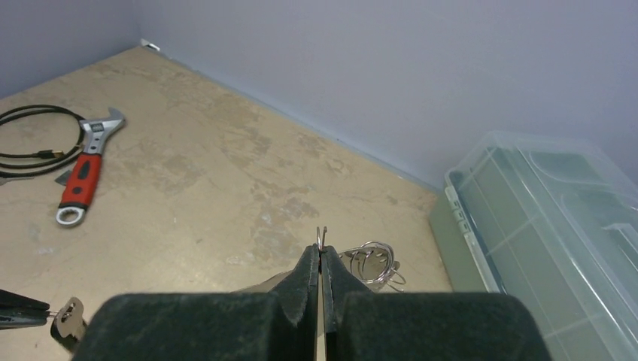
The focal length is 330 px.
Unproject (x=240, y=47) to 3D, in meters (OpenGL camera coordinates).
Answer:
(-0.182, 0.296, -0.699)

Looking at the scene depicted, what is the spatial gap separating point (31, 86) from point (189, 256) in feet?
1.67

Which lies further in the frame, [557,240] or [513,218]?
[513,218]

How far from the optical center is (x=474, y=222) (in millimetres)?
462

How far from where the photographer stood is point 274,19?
0.62 meters

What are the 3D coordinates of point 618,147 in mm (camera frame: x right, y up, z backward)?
(447, 58, -491)

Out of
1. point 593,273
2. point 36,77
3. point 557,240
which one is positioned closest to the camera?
point 593,273

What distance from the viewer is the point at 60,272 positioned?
416 millimetres

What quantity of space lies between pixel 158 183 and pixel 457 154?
1.761 ft

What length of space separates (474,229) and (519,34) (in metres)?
0.29

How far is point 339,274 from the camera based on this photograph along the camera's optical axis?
0.10 meters

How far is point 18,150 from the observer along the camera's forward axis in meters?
0.52

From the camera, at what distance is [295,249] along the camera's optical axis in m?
0.51

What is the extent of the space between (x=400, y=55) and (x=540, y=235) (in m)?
0.36

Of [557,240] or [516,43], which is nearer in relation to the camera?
[557,240]

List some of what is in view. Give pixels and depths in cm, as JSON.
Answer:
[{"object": "key", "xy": [68, 320], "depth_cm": 22.8}]

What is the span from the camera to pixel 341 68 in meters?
0.62

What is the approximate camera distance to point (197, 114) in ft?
2.18
